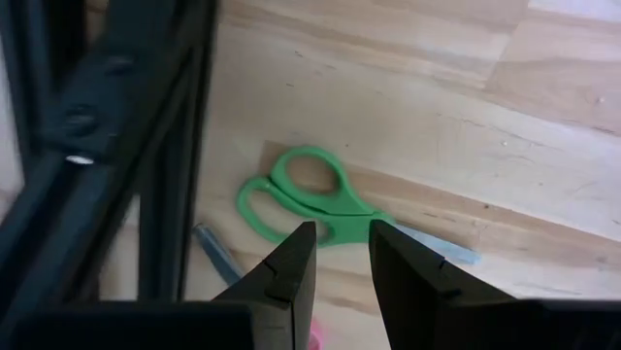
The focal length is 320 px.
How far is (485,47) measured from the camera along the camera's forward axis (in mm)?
127

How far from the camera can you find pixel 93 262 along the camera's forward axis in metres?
0.09

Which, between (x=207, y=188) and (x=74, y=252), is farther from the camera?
(x=207, y=188)

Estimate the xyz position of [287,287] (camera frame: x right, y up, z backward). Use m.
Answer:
(-0.005, -0.022, -0.063)

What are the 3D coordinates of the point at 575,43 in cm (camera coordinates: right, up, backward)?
(10.4, 5.3, -12.3)

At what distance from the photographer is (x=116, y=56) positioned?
9.4cm

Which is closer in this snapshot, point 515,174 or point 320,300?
point 515,174

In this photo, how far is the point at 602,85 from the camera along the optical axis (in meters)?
0.13

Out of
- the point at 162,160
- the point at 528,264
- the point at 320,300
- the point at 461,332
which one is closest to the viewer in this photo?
the point at 461,332

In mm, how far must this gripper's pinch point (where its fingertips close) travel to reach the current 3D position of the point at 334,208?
59

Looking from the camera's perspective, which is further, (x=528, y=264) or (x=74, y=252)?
(x=528, y=264)

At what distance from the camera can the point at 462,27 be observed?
125mm

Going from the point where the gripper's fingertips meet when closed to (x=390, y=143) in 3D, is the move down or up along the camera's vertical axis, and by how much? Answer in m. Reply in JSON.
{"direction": "up", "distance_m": 0.036}

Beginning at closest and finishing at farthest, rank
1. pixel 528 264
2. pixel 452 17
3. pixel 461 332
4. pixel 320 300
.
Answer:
1. pixel 461 332
2. pixel 452 17
3. pixel 528 264
4. pixel 320 300

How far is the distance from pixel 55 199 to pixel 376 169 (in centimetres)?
12.6

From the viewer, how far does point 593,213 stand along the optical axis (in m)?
0.15

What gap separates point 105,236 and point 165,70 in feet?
0.18

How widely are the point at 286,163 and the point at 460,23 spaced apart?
98 mm

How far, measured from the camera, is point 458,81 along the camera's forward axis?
134mm

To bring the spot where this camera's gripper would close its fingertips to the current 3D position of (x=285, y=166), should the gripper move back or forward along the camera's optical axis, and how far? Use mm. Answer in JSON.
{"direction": "forward", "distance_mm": 53}

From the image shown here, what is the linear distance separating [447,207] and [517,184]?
0.111 ft

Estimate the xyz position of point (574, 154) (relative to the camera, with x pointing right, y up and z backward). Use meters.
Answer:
(0.120, 0.011, -0.142)

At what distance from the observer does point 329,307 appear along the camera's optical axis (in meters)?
0.20

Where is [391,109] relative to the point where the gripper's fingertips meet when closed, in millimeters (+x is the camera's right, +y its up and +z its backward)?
(26, 50, -34)

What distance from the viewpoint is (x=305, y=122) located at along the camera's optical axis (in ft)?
0.49

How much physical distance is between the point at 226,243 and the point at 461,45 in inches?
6.31

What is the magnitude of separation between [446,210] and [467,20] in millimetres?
89
